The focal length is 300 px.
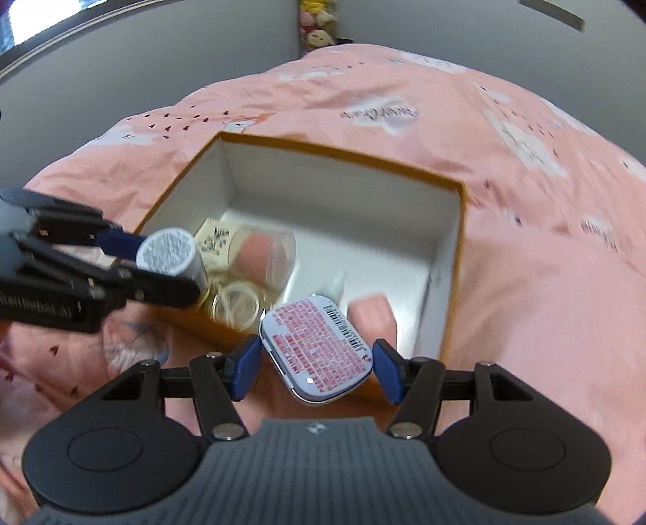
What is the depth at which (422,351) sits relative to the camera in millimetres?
254

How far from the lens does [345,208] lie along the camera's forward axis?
0.373 metres

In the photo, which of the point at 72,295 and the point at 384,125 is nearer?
the point at 72,295

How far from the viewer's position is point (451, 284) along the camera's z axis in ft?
0.745

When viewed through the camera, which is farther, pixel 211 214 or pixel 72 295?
pixel 211 214

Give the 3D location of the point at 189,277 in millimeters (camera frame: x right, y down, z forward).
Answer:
(-69, 3, 155)

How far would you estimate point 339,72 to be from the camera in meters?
0.682

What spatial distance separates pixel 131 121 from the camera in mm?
502

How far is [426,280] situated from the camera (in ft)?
1.114

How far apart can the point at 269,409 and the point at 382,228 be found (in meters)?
0.251

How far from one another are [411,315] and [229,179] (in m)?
0.290

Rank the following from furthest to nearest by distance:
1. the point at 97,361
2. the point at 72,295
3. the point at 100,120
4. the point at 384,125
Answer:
the point at 100,120 > the point at 384,125 > the point at 97,361 > the point at 72,295

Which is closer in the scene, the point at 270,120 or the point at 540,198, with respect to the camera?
the point at 540,198

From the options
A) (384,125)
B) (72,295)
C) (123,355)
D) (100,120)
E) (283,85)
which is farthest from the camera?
(100,120)

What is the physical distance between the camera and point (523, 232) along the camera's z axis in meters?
0.288

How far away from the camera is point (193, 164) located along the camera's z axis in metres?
0.308

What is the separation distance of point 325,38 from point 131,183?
74.98 inches

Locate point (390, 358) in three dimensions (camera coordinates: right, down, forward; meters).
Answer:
(0.028, 0.034, 0.113)

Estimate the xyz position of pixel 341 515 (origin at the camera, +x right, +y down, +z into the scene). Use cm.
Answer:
(0.3, 3.5, 3.3)

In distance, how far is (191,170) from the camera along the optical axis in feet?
1.017

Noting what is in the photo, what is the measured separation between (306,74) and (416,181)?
0.621 metres

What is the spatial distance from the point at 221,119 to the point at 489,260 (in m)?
0.551

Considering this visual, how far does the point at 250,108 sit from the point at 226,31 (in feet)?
3.963
